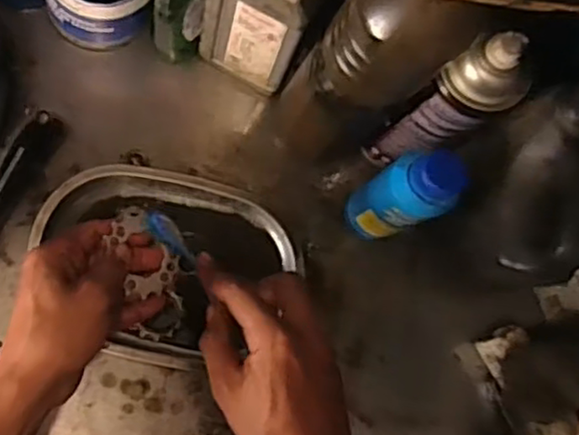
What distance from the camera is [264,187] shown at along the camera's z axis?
59.6 centimetres

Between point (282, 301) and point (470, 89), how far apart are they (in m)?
0.19

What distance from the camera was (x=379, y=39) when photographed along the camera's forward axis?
1.318 feet

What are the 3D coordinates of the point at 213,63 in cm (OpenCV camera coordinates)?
(-7.1, -13.8, 60.4)

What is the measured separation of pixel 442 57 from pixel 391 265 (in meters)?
0.23

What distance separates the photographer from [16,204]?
0.55 m

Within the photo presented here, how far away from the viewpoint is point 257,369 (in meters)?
0.42

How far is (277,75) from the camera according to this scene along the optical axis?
57.3cm

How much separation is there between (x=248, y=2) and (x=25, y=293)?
25.9cm

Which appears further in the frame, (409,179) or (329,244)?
(329,244)

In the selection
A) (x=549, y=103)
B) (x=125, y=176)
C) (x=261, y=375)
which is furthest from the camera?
(x=125, y=176)

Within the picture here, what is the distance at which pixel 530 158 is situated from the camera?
47.8 centimetres

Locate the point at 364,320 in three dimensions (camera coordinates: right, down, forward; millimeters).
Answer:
(59, 88, 596)

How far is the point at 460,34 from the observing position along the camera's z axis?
41.2 cm

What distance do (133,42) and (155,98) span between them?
0.06 metres

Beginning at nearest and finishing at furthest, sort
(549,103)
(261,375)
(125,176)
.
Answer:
(261,375), (549,103), (125,176)

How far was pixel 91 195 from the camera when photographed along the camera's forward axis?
54.4 cm

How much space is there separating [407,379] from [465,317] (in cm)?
7.8

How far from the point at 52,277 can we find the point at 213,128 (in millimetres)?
249

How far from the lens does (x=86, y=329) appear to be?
0.41m

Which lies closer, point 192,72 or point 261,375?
point 261,375

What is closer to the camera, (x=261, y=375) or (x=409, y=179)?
(x=261, y=375)

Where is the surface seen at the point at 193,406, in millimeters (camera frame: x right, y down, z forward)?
(-80, 155, 543)
